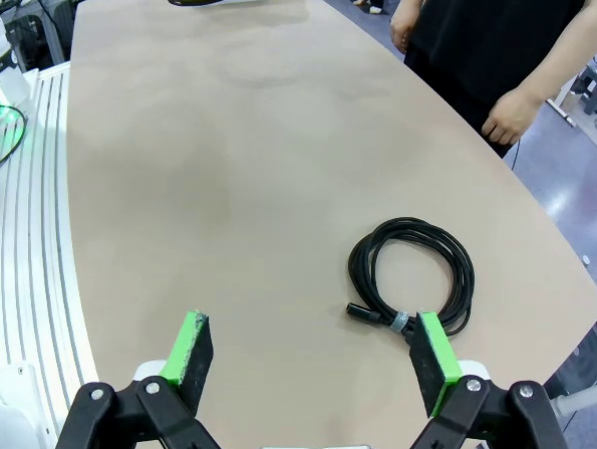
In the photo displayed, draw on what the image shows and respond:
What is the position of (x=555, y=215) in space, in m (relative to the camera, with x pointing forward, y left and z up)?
(1.716, -1.469, 0.062)

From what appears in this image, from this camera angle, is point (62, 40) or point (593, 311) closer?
point (593, 311)

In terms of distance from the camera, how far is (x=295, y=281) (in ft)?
1.159

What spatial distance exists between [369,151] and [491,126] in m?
0.430

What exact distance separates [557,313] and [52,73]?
1205 millimetres

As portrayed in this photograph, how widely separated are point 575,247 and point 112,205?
2.132 m

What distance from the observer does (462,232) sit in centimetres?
41.3

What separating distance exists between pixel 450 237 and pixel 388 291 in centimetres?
9.6

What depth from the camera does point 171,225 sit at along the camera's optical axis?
0.375 m

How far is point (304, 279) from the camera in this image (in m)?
0.355

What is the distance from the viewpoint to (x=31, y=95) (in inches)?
27.89

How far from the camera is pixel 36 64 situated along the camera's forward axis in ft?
5.914

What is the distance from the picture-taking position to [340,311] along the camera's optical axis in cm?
34.0

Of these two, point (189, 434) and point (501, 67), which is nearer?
point (189, 434)

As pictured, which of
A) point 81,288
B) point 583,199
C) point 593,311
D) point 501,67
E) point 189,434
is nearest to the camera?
point 189,434

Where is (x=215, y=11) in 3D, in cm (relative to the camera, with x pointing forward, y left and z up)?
(69.4, 18.3, 47.1)

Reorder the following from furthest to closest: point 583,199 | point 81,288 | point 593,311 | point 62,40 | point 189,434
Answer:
point 583,199, point 62,40, point 593,311, point 81,288, point 189,434

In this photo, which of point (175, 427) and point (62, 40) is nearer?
point (175, 427)

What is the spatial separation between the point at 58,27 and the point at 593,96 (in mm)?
4182

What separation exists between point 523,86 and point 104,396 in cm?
82.9

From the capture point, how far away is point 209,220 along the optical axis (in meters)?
0.384

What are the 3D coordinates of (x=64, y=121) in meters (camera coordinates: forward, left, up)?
(0.671, 0.520, 0.234)

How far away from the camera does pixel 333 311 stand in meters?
0.339
